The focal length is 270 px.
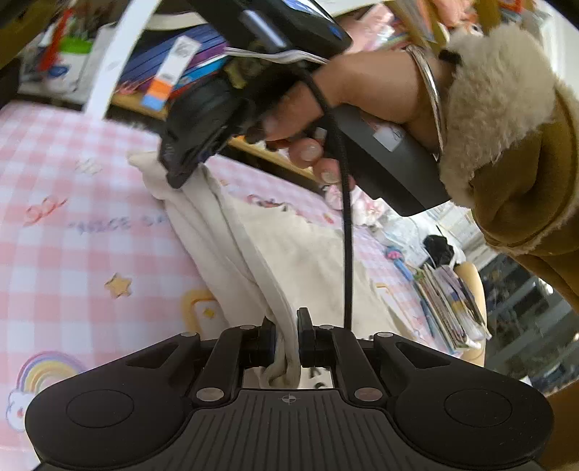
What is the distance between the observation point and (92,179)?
0.876 feet

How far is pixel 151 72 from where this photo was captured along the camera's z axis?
1.304 ft

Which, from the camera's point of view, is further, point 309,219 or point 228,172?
point 309,219

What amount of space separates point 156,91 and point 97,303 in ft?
1.28

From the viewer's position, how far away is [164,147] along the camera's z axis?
0.634 ft

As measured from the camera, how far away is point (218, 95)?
6.07 inches

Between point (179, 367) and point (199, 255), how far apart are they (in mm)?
216

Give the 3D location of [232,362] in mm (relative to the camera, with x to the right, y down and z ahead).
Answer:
(-17, 34, 75)

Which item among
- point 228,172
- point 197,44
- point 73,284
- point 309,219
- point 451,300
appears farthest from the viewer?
point 451,300

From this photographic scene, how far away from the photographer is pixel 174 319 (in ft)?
0.76

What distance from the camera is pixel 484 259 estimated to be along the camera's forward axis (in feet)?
10.48

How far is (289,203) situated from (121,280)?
0.42 metres

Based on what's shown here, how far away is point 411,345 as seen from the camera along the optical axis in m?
0.09

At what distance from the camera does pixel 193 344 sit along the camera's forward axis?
0.09 metres

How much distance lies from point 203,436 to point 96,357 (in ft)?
0.59

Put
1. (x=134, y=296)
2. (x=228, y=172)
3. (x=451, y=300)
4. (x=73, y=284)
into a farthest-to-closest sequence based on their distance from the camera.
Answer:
(x=451, y=300) > (x=228, y=172) > (x=134, y=296) > (x=73, y=284)

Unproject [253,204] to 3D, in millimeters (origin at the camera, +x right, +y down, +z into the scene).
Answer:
(-64, -80, 473)

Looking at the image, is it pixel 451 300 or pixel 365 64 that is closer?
pixel 365 64

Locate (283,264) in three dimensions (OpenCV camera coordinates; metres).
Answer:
(-0.010, 0.022, 0.408)

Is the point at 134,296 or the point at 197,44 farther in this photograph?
the point at 197,44

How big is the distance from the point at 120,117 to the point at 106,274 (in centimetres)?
36.9

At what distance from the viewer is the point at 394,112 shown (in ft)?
0.48

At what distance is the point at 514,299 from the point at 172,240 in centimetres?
448.8
